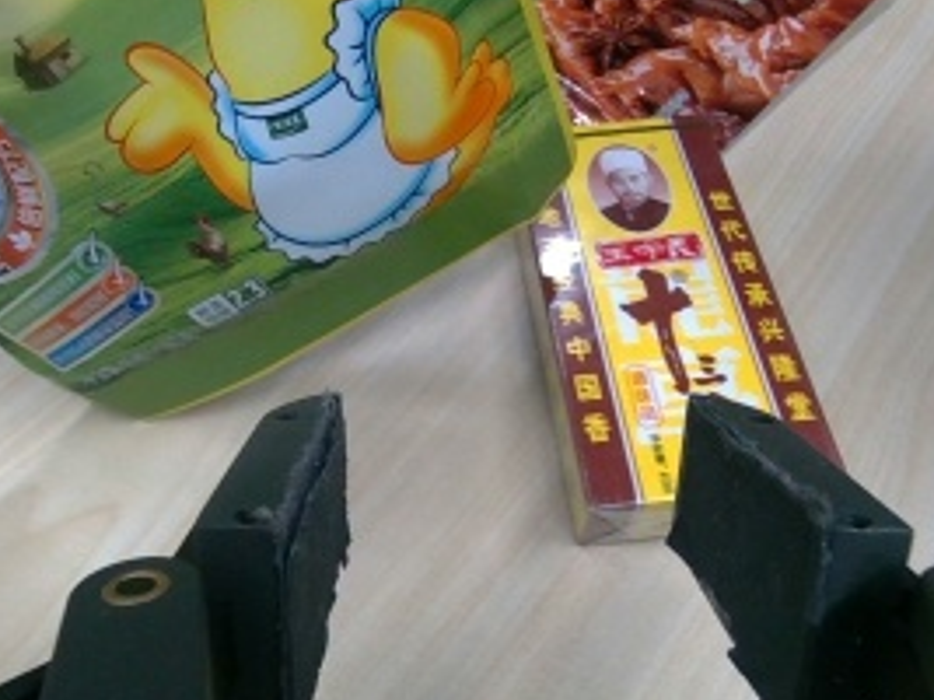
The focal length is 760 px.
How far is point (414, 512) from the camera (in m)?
0.192
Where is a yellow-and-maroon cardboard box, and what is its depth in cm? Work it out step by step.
Location: (662, 323)
Edges: (545, 360), (766, 281)
Apparent size = sqrt((766 - 545)^2 + (360 - 281)^2) = 235 px
Actual size ≈ 6.1 cm
Distance from the camera = focal length * actual size / apparent size = 760 * 6.1 / 235 = 19.7 cm
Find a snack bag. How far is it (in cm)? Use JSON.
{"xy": [162, 169], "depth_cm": 15.0}
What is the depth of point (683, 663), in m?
0.172
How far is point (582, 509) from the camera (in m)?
0.172
